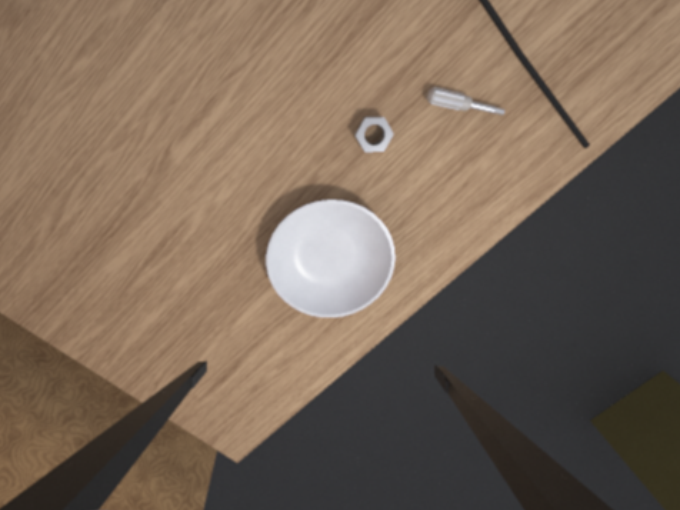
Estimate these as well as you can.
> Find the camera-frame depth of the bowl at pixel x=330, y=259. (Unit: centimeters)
44.8 cm
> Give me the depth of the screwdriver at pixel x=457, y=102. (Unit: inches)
15.0 in
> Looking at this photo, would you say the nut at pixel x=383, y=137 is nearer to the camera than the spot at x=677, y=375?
yes
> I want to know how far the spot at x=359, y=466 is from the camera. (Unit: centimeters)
148.0 cm
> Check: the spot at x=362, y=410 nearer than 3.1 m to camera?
yes
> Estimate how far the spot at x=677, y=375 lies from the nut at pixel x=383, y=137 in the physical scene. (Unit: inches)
62.3 in
